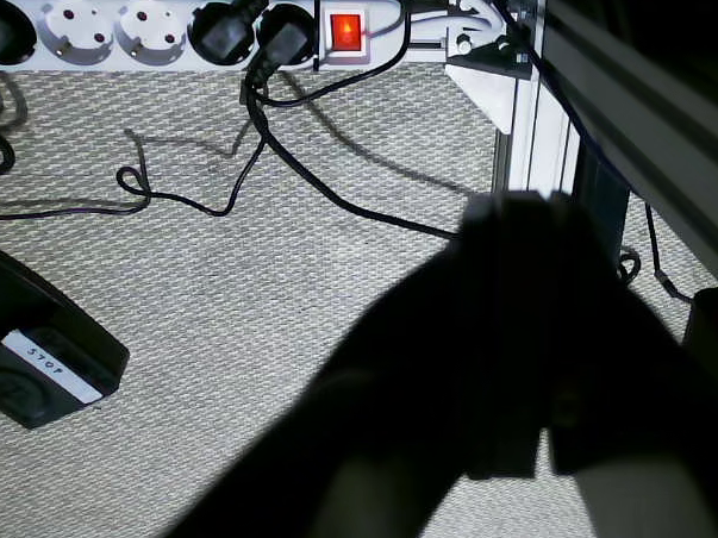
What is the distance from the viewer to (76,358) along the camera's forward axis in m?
0.725

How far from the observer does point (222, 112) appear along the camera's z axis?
0.645m

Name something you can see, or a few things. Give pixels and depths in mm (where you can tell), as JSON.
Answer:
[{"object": "white power strip", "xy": [132, 27], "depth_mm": 519}, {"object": "floor", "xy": [168, 457]}]

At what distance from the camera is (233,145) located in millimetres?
662

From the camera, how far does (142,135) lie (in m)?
0.660

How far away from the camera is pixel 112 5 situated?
51.2 cm

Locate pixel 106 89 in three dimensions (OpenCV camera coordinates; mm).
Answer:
(-216, -160, 638)

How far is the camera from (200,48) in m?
0.506

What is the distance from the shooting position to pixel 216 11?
0.500 metres

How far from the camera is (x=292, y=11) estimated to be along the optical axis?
0.490 m

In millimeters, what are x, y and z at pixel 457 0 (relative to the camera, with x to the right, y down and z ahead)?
(71, -192, 456)
